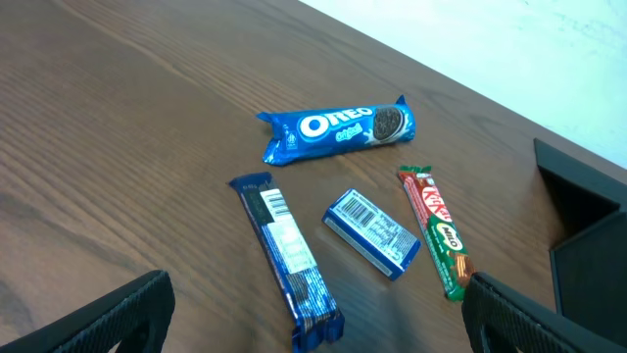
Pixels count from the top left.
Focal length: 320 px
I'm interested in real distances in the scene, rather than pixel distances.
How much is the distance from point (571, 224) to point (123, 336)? About 0.473 meters.
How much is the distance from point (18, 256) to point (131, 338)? About 0.176 meters.
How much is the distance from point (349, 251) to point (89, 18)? About 0.399 meters.
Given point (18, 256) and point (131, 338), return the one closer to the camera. Point (131, 338).
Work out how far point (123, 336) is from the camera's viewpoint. About 0.075 meters.
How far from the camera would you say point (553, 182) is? About 0.436 meters.
